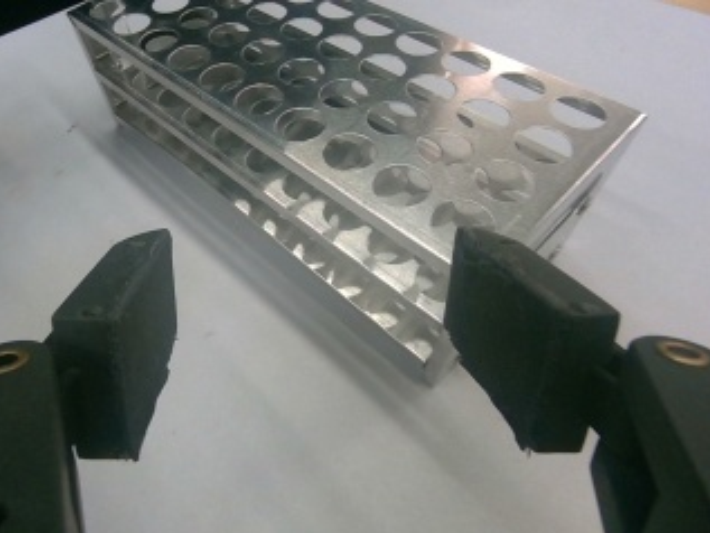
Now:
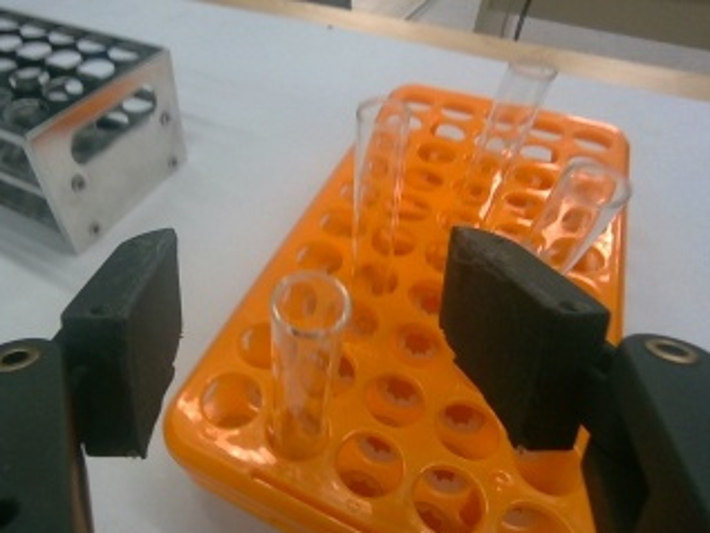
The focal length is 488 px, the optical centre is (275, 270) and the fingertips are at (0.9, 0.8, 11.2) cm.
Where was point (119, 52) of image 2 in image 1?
[574, 113]
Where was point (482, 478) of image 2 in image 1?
out of view
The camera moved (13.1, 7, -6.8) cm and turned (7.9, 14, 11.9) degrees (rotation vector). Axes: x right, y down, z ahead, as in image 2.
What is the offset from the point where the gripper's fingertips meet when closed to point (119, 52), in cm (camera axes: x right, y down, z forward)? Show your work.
Match in image 1: (574, 113)
Lens distortion: small
Corrected for the turn = (574, 113) rotated by (-7.9, -14, -11.9) degrees = (396, 157)
Disparity in x = 396 − 119 = 277 px
Pixels from centre = 396 − 275 = 121 px
Depth = (focal length × move right − pixels from centre × move ahead) ÷ disparity = (488 × 13.1 − 121 × (-6.8)) ÷ 277 = (6392.8 − (-822.8)) ÷ 277 = 7215.6 ÷ 277 = 26.0 cm
Right of the camera = (x − centre x) × depth ÷ focal length = (119 − 275) × 26.0 ÷ 488 = -8.3 cm
Down from the camera = (y − centre y) × depth ÷ focal length = (52 − 270) × 26.0 ÷ 488 = -11.6 cm
Offset = (right, down, depth) − fingertips = (-8.3, -11.6, 26.0) − (0.9, 0.8, 11.2) = (-9.2, -12.4, 14.8) cm
Is that point where the fingertips would close? no
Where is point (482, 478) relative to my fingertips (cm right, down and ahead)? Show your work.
Match in image 1: out of view, so can't triangulate
Estimated depth ≈ 13.1 cm
Right of the camera = (x − centre x) × depth ÷ focal length = (482 − 275) × 13.1 ÷ 488 = 5.6 cm
Down from the camera = (y − centre y) × depth ÷ focal length = (478 − 270) × 13.1 ÷ 488 = 5.6 cm
Offset = (right, down, depth) − fingertips = (5.6, 5.6, 13.1) − (0.9, 0.8, 11.2) = (4.7, 4.8, 1.9) cm
Is that point where the fingertips would close? no
